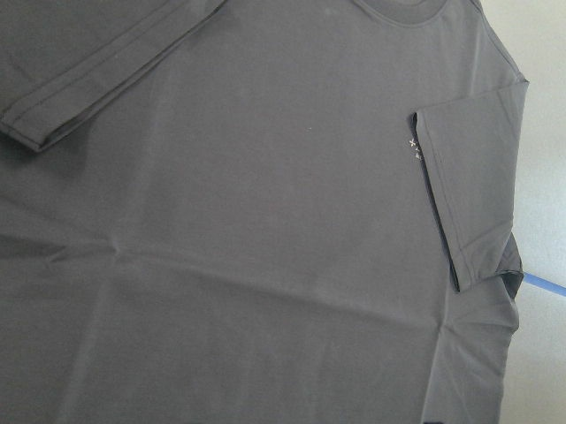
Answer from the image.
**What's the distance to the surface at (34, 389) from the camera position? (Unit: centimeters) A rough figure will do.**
22 centimeters

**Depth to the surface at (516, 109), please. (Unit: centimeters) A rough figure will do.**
46 centimeters

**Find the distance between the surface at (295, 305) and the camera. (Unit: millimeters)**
301 millimeters

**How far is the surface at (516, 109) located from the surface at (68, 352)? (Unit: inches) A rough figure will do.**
19 inches

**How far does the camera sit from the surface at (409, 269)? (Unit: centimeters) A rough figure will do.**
36 centimeters

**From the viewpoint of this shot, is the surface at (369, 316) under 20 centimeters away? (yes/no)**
no

